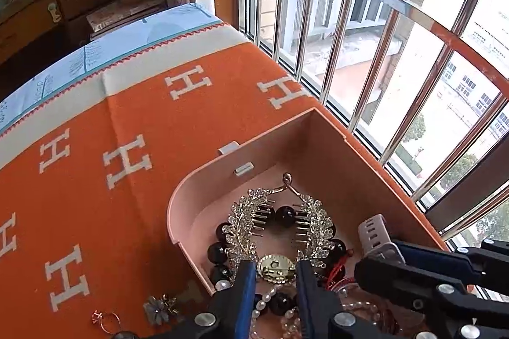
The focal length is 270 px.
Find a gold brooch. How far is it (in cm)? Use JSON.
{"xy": [276, 267], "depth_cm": 17.2}
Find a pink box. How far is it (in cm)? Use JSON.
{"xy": [328, 164], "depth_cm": 21.2}
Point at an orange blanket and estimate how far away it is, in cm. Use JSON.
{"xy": [116, 226], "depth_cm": 19.2}
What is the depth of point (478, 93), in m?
0.327
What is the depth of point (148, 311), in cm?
16.3
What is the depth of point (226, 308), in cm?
8.7
